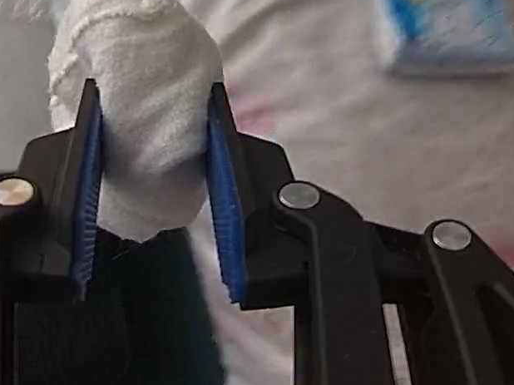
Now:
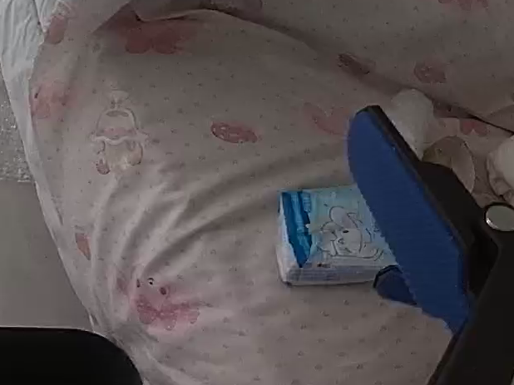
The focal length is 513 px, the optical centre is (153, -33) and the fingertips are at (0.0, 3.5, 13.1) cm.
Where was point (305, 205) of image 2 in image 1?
out of view
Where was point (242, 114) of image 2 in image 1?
out of view
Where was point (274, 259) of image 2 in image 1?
[369, 41]
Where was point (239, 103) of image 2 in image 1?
out of view
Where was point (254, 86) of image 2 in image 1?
out of view
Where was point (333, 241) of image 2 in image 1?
[441, 16]
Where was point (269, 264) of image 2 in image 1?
[363, 49]
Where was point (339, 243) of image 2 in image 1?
[448, 20]
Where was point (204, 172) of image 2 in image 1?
out of view
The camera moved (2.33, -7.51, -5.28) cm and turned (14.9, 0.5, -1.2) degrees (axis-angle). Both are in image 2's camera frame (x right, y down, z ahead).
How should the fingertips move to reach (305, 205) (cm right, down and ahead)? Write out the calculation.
In image 1: out of view, so can't triangulate
Depth ≈ 25.6 cm
Right of the camera ≈ 8.5 cm
Down from the camera ≈ 13.4 cm
Offset = (right, down, depth) - fingertips = (8.5, 13.4, 25.6) - (0.0, 3.5, 13.1) = (8.5, 9.9, 12.5) cm
Between the fingers? no
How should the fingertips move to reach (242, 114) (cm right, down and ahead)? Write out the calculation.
In image 1: out of view, so can't triangulate
Depth ≈ 32.7 cm
Right of the camera ≈ 5.9 cm
Down from the camera ≈ 9.7 cm
Offset = (right, down, depth) - fingertips = (5.9, 9.7, 32.7) - (0.0, 3.5, 13.1) = (5.9, 6.2, 19.6) cm
Between the fingers? no
